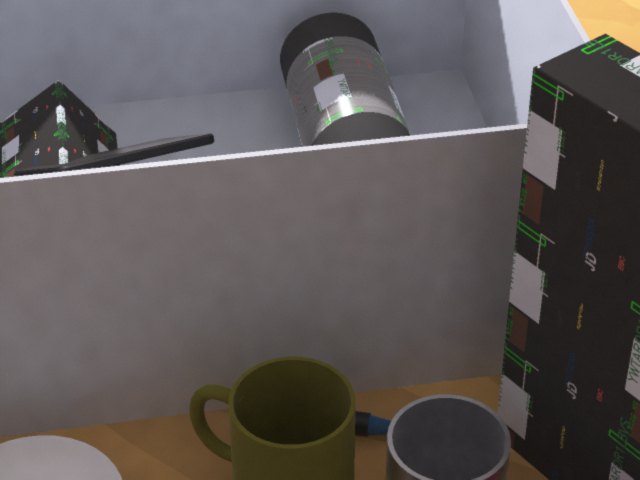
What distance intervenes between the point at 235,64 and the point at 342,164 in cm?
43.3

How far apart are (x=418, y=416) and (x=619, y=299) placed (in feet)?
0.524

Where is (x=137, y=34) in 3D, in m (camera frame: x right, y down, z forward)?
(-0.161, -0.181, 1.310)

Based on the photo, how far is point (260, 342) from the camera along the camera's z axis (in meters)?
1.024

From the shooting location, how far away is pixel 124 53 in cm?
132.0

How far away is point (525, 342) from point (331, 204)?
0.506 feet

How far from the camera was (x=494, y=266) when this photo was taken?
1.016 m

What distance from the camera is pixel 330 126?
1.184 m

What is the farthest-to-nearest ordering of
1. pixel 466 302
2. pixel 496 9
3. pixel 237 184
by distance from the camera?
pixel 496 9 > pixel 466 302 > pixel 237 184

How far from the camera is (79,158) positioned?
3.762 feet

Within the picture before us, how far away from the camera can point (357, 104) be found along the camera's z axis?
1.193 m

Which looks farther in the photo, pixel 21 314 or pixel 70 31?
pixel 70 31

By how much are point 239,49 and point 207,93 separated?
0.054 metres

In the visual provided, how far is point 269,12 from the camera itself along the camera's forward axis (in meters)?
1.318

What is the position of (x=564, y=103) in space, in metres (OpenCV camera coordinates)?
(0.137, -0.077, 0.835)

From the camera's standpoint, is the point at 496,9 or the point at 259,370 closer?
the point at 259,370

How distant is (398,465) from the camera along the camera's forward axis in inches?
35.52
